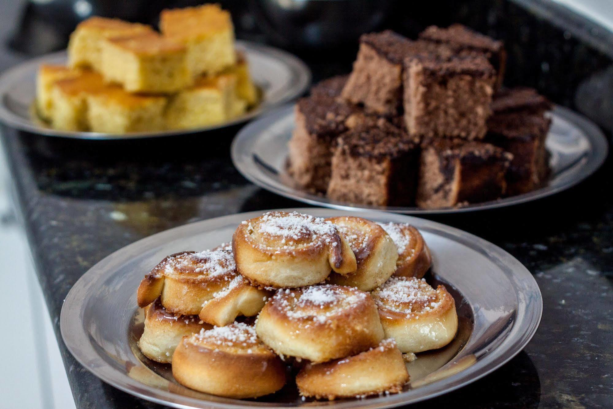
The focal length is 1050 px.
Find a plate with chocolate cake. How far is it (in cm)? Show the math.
Position in the image: (422, 132)
Edges: (235, 141), (596, 126)
Span in the image = sqrt((596 - 235)^2 + (141 - 126)^2) = 361 px
True span ≈ 28.9 cm
Depth = focal length * true span / span in the image = 1050 * 28.9 / 361 = 84.1 cm
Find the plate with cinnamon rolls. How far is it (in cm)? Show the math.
Position in the image: (299, 311)
Edges: (60, 322), (542, 304)
Span in the image = sqrt((542 - 60)^2 + (322 - 304)^2) = 482 px
True span ≈ 26.1 cm
Depth = focal length * true span / span in the image = 1050 * 26.1 / 482 = 56.9 cm
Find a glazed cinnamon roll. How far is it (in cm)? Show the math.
Position in the image: (201, 286)
Edges: (143, 279), (265, 295)
Span in the image = sqrt((265 - 143)^2 + (295 - 279)^2) = 123 px
True span ≈ 6.8 cm
Depth = focal length * true span / span in the image = 1050 * 6.8 / 123 = 58.0 cm
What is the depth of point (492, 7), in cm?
110.5
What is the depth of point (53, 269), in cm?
73.5
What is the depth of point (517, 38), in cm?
104.4
